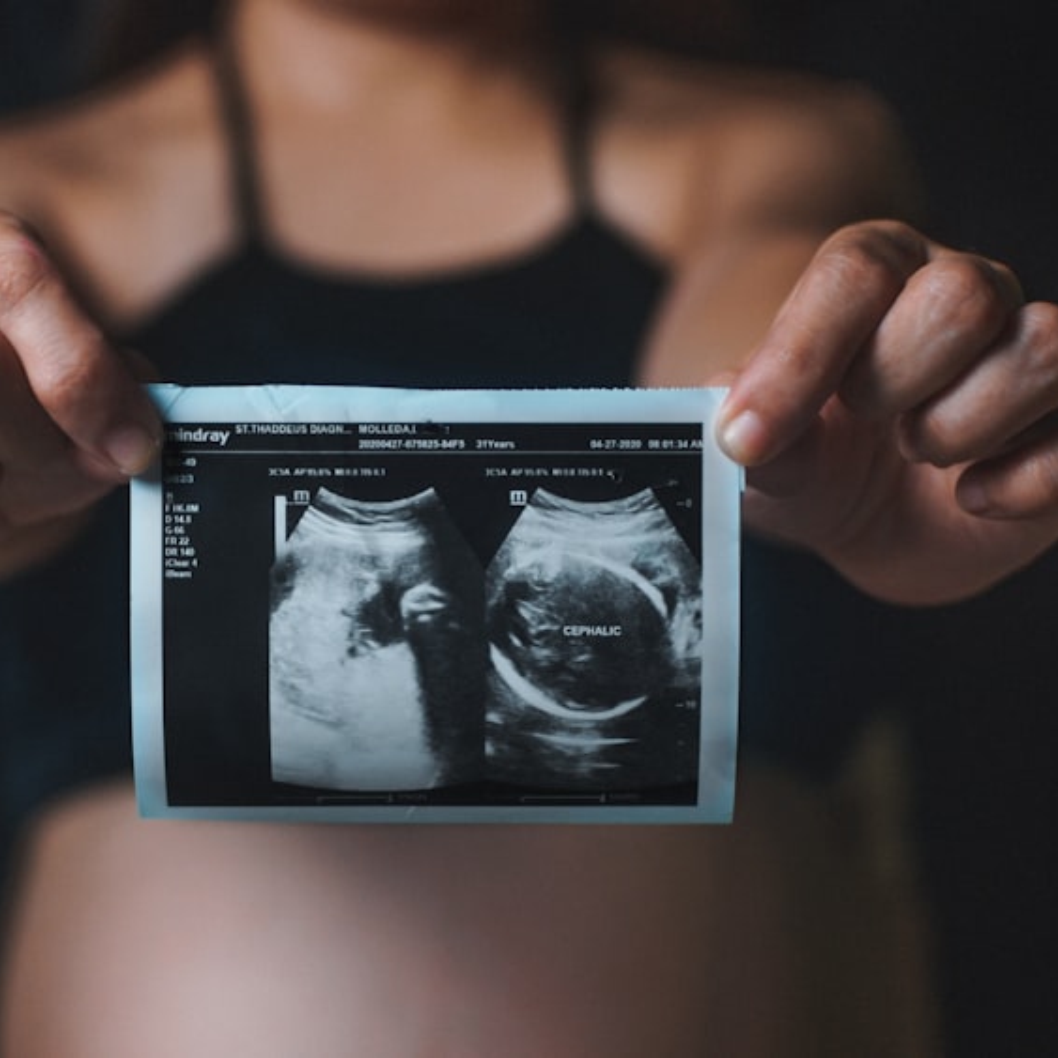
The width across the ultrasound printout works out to 5.5in.
